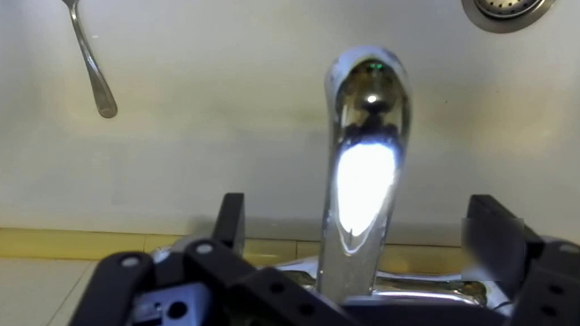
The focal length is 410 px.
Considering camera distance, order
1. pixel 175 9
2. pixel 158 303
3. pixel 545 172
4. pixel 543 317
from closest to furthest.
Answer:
pixel 543 317, pixel 158 303, pixel 175 9, pixel 545 172

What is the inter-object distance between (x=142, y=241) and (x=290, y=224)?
151 mm

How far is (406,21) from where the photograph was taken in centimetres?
48.9

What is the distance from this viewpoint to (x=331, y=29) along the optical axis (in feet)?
1.604

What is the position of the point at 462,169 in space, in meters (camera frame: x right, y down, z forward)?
(0.213, 0.008, 0.521)

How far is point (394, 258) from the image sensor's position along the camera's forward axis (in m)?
0.419

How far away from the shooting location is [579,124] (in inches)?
20.33

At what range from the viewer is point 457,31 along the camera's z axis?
49.6 centimetres

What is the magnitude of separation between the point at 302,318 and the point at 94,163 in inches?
18.98

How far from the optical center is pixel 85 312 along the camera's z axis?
0.088 metres

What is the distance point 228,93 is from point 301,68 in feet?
0.314

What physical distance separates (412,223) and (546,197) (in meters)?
0.171

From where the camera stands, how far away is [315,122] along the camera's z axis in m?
0.534

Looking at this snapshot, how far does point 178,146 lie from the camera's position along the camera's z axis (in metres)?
0.536

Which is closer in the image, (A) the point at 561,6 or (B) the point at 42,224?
(B) the point at 42,224

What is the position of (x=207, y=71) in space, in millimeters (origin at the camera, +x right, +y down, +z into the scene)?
(-102, -112, 506)

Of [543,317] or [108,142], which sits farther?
[108,142]

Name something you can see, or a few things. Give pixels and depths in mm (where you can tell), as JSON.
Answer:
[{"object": "fork", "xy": [87, 54], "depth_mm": 492}, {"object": "faucet spout", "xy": [362, 184]}]
